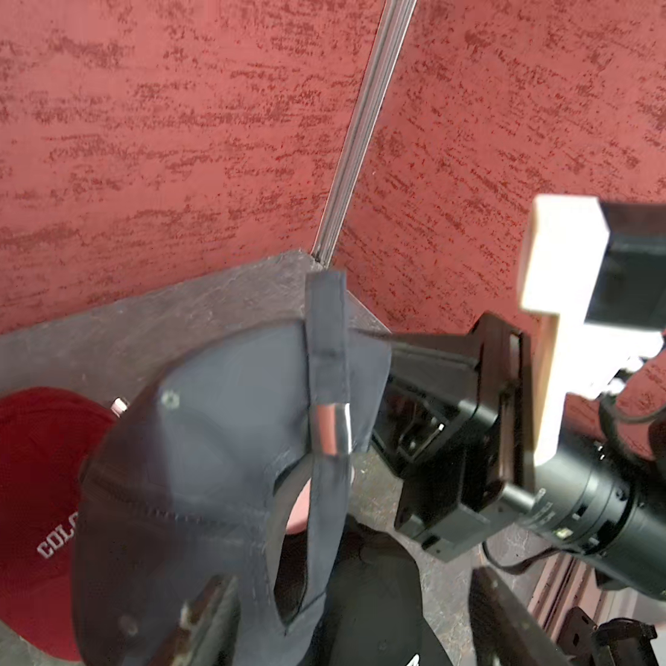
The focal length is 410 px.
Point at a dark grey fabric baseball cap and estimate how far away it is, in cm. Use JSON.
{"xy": [256, 413], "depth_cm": 15.4}
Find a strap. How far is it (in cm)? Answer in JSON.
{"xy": [328, 368], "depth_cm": 16.6}
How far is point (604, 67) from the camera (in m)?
0.519
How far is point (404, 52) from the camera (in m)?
0.680
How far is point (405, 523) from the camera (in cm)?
18.6
